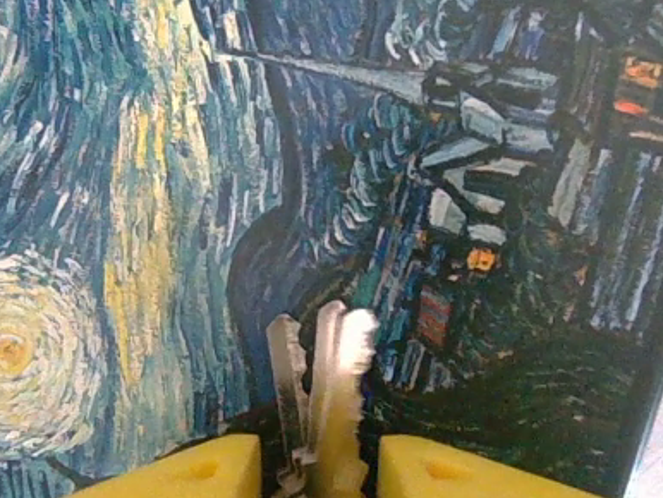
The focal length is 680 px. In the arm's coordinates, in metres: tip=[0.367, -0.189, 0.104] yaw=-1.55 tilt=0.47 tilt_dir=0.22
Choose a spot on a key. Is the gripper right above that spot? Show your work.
Key: pixel (344, 358)
Where the gripper would land: (322, 470)
Gap right in the picture ≈ 0.003 m
Gap up in the picture ≈ 0.016 m
Picture right, in the arm's axes = (cos(yaw), sin(yaw)) = (cos(-1.55), sin(-1.55)) = (0.021, -1.000)
Picture up, in the arm's axes = (-sin(yaw), cos(yaw)) = (1.000, 0.021)
Move = gap right × picture right + gap up × picture up = 0.003 × (0.021, -1.000) + 0.016 × (1.000, 0.021) = (0.016, -0.003) m
Goal = tip + move = (0.367, -0.189) + (0.016, -0.003) = (0.383, -0.192) m
Length of the move = √(0.016² + (-0.003)²) = 0.016 m
Lined up (within 0.02 m)? 0.016 < 0.02, so yes
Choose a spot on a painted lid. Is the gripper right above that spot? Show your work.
Painted lid: pixel (36, 59)
Where the gripper would land: (322, 470)
Gap right in the picture ≈ -0.041 m
Gap up in the picture ≈ 0.058 m
Picture right, in the arm's axes = (cos(yaw), sin(yaw)) = (cos(-1.55), sin(-1.55)) = (0.021, -1.000)
Picture up, in the arm's axes = (-sin(yaw), cos(yaw)) = (1.000, 0.021)
Move = gap right × picture right + gap up × picture up = -0.041 × (0.021, -1.000) + 0.058 × (1.000, 0.021) = (0.057, 0.042) m
Goal = tip + move = (0.367, -0.189) + (0.057, 0.042) = (0.424, -0.147) m
Length of the move = √(0.057² + 0.042²) = 0.071 m
Lined up (within 0.02 m)? 0.071 ≥ 0.02, so no
